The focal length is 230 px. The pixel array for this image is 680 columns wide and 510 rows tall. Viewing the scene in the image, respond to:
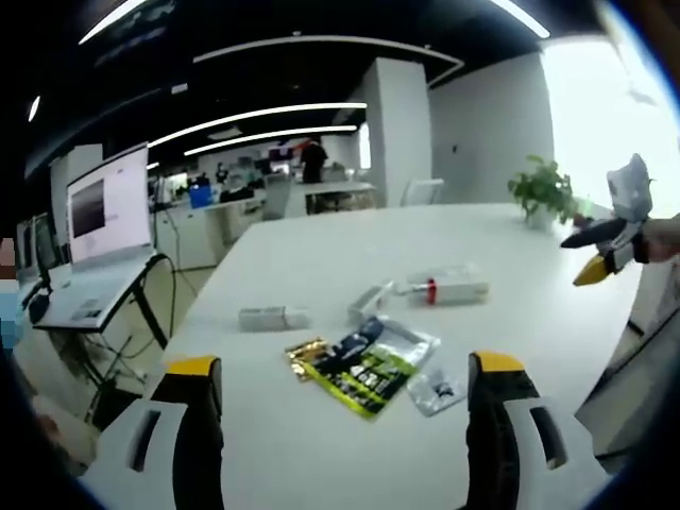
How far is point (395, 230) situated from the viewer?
0.83 metres

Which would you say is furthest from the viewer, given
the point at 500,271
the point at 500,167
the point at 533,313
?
the point at 500,167

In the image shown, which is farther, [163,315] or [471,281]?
[163,315]

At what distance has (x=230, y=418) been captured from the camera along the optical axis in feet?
0.61

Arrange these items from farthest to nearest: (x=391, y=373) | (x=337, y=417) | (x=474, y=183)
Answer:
1. (x=474, y=183)
2. (x=391, y=373)
3. (x=337, y=417)

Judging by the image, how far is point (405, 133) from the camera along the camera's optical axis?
264.5 cm

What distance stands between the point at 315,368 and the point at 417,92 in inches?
133.11

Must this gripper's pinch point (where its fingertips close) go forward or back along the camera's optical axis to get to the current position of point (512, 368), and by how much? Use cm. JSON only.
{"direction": "back", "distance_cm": 5.3}

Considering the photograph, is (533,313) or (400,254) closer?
(533,313)

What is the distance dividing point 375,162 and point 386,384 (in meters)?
3.19

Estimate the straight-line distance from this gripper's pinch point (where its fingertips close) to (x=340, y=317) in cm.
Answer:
26.0

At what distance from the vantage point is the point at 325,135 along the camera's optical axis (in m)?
5.16

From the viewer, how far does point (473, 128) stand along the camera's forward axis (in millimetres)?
2495

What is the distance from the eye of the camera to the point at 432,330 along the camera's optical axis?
0.32 m

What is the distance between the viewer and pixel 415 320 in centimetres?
34.9

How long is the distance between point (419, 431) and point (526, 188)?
3.580ft

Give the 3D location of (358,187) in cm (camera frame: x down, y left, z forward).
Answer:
(-81.6, -16.8, 270.4)

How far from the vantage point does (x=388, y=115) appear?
98.93 inches

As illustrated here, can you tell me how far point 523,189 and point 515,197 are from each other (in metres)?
0.08

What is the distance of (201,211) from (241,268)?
2161mm

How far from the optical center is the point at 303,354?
11.51 inches

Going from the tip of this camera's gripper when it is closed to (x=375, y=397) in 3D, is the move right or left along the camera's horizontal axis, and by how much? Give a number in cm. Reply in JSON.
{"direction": "right", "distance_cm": 3.8}

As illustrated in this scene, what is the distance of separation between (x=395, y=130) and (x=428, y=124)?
0.55 metres

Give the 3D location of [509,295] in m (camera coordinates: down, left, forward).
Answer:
(0.087, -0.338, 0.368)

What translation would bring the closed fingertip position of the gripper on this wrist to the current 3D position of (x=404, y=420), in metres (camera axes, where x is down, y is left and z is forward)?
(0.129, -0.066, 0.064)

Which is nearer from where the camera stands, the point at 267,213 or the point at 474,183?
the point at 267,213

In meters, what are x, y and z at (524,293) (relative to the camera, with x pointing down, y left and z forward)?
(0.085, -0.381, 0.362)
